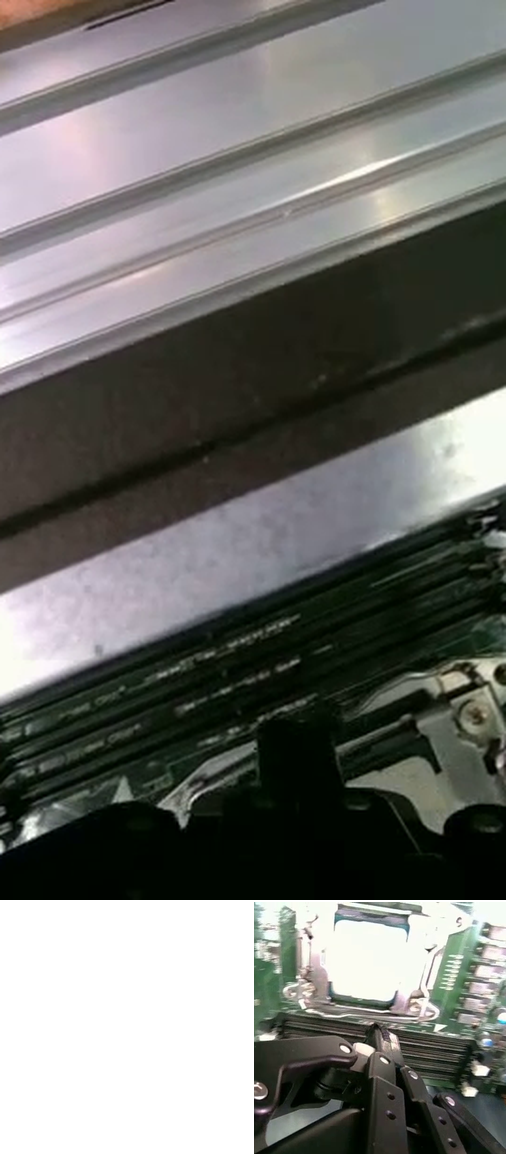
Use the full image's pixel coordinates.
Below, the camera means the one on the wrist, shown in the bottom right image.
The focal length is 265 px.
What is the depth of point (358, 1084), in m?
0.116
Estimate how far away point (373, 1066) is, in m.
0.113
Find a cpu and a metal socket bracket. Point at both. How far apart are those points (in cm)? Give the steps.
Cpu: pixel (363, 958), depth ~ 15.3 cm
Metal socket bracket: pixel (306, 989), depth ~ 16.9 cm
Difference across the image ~ 3.9 cm
Depth difference = 16.9 - 15.3 = 1.6 cm
Straight-line distance = sqrt(difference across the image**2 + depth difference**2) = sqrt(3.9**2 + 1.6**2) = 4.2 cm
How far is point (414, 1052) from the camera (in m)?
0.196
